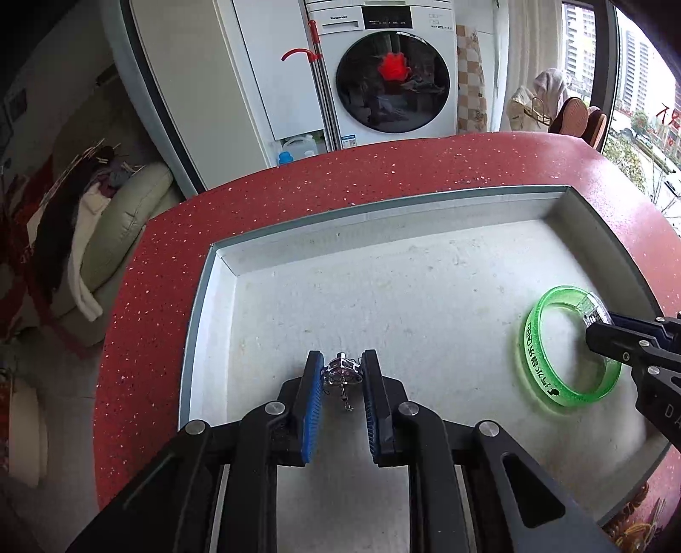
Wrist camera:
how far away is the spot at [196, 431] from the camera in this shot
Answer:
2.4 inches
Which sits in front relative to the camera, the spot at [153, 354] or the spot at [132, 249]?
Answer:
The spot at [153, 354]
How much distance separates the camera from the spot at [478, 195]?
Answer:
6.1 inches
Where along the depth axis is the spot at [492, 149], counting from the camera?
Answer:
10.1 inches
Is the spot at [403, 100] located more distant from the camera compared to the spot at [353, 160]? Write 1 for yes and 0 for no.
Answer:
1
